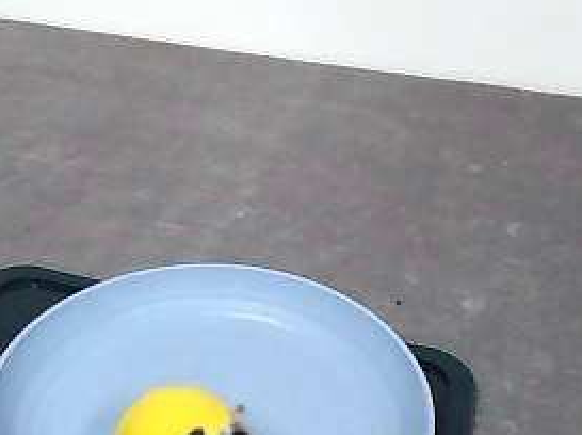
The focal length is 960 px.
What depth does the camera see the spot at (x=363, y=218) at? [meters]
0.606

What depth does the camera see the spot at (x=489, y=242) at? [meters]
0.593

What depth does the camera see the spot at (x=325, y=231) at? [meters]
0.593

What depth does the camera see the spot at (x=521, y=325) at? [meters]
0.528

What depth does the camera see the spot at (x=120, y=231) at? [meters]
0.581

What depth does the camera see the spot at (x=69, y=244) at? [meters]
0.567

